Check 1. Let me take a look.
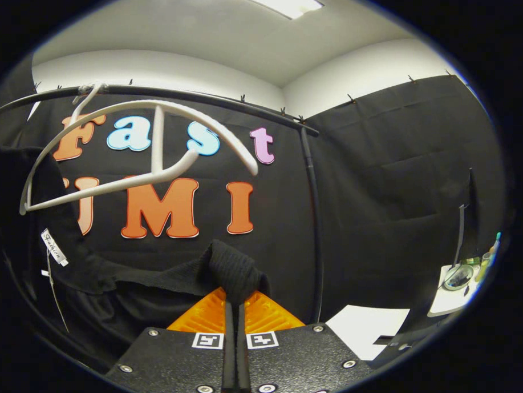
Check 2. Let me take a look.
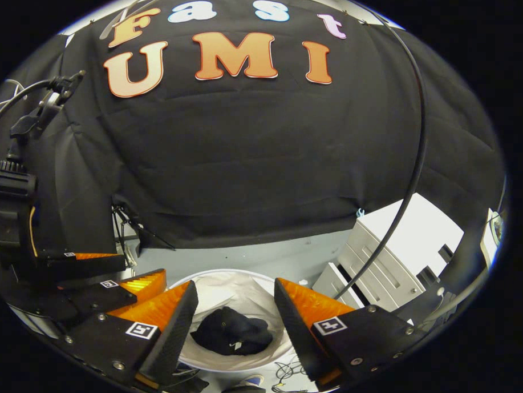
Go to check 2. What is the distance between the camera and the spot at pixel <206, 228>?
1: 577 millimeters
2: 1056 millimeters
2: 1056 millimeters
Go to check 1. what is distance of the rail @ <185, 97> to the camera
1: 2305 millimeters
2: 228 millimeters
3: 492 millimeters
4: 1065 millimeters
2: 228 millimeters
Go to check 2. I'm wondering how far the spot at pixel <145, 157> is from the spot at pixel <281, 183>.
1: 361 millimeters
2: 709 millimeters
2: 709 millimeters
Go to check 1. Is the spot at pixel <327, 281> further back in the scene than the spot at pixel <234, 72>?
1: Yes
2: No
2: No
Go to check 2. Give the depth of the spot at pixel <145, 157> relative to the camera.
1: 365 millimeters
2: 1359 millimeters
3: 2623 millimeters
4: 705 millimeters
4: 705 millimeters
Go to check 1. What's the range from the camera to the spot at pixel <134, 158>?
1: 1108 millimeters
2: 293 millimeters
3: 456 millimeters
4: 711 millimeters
4: 711 millimeters
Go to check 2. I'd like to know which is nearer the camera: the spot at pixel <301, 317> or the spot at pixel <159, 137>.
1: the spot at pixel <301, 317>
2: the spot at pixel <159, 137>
1: the spot at pixel <301, 317>
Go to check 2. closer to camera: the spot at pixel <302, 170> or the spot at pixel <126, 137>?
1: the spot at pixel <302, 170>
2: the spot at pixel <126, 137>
2: the spot at pixel <126, 137>
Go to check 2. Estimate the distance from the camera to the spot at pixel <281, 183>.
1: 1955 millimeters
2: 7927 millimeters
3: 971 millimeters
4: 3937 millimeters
3: 971 millimeters
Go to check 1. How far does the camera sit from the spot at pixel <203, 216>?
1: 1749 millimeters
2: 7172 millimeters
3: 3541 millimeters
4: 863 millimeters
4: 863 millimeters
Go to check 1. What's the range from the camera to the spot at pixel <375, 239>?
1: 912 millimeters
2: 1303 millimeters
1: 912 millimeters
